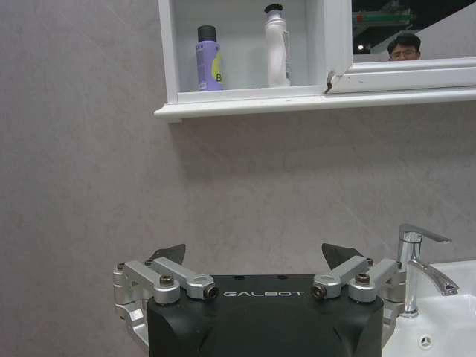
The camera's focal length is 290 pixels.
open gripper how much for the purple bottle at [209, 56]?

Roughly 4.3 cm.

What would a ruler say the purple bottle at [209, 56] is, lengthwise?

Around 11.6 cm, longest side.

